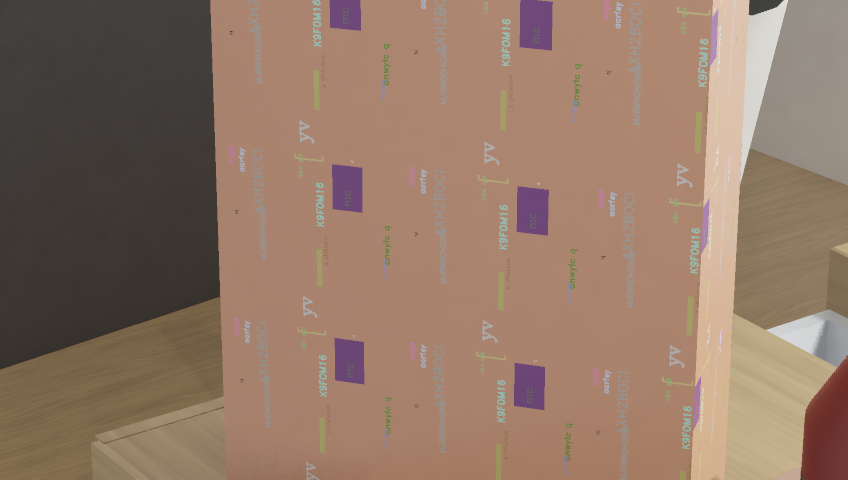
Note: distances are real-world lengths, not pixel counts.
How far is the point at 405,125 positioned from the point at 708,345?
0.408 feet

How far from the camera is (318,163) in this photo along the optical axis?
85.5cm

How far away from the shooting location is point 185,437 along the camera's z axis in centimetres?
96.6

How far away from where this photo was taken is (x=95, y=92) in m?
4.147

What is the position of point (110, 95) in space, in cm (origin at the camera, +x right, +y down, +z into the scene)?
(-50.2, -23.1, 416.8)

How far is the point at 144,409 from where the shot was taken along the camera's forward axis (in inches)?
159.99

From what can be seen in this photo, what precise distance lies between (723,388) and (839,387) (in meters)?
0.181

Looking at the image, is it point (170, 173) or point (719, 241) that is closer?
point (719, 241)

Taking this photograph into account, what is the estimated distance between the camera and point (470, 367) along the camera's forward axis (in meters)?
0.867

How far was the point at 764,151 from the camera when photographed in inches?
199.38

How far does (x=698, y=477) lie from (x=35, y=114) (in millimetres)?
3300

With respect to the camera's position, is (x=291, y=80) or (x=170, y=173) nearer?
(x=291, y=80)

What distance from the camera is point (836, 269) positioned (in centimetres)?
115.2

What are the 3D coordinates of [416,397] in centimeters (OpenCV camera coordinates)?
(-0.3, 5.3, 87.8)

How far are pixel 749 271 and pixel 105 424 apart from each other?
1.208m

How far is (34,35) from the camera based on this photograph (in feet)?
13.246

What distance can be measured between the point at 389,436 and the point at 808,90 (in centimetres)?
412.7

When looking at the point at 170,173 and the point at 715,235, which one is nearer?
the point at 715,235

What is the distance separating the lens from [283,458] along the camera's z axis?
2.964 ft

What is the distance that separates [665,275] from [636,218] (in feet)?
0.069

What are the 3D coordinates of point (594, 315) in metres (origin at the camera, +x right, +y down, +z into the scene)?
(0.055, 0.024, 0.845)
